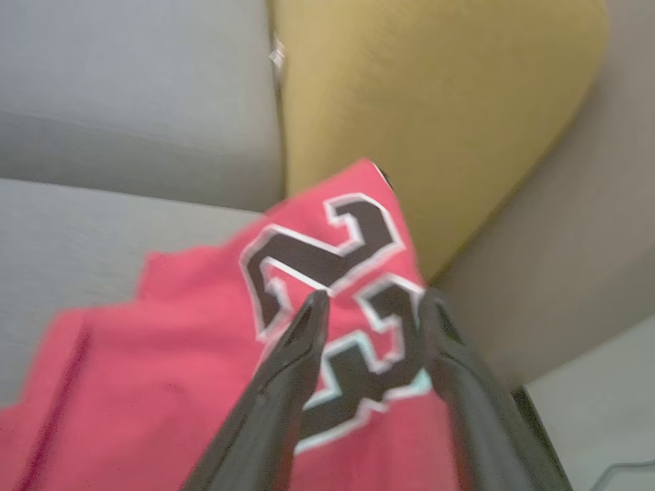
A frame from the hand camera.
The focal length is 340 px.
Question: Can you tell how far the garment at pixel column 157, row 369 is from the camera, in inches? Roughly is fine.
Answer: 7 inches, roughly.

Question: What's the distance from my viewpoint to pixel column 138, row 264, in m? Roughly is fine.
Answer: Roughly 0.27 meters from the viewpoint.

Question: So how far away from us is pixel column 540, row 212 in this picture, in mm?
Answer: Somewhere near 444 millimeters.

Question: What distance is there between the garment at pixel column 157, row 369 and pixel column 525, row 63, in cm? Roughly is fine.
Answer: roughly 43 centimeters

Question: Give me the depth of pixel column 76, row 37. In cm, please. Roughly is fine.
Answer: Close to 49 centimeters.

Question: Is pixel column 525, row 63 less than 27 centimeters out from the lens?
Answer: no

